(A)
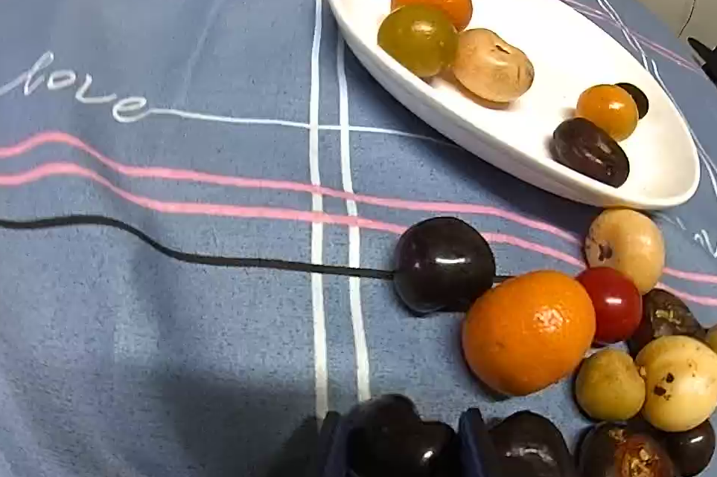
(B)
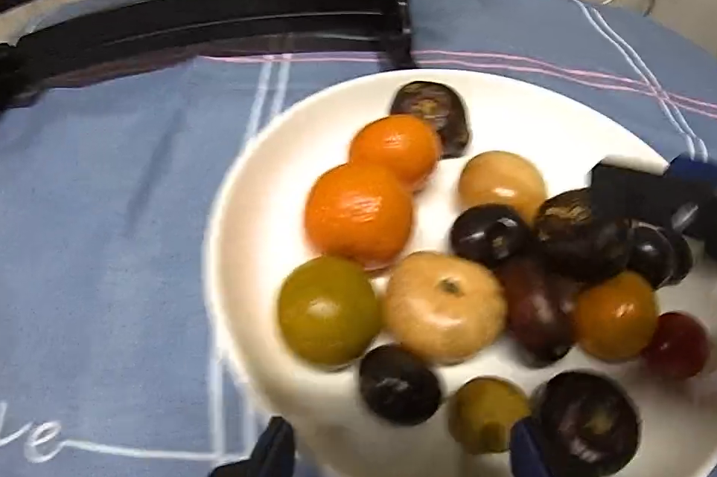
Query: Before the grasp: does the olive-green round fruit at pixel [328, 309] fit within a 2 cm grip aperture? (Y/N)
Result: N.
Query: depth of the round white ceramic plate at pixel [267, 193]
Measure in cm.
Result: The camera sees the round white ceramic plate at pixel [267, 193] at a depth of 19.6 cm.
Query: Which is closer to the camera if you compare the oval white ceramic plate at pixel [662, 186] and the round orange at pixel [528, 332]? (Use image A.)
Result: Of the oval white ceramic plate at pixel [662, 186] and the round orange at pixel [528, 332], the camera is closer to the round orange.
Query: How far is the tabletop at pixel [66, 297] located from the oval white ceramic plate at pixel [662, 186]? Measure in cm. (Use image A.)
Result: Straight-line distance, the tabletop at pixel [66, 297] to the oval white ceramic plate at pixel [662, 186]: 29.1 cm.
